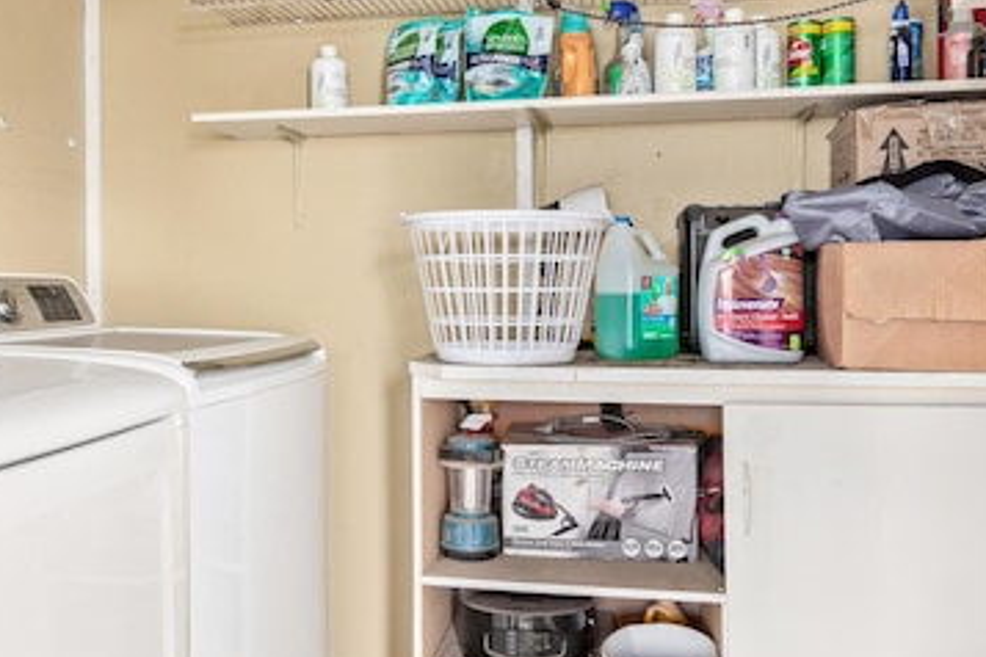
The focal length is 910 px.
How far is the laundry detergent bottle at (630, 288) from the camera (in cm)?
200.8
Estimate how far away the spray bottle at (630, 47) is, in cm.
218.2
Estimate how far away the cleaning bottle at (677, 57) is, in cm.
216.0
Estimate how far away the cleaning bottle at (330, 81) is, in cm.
232.6
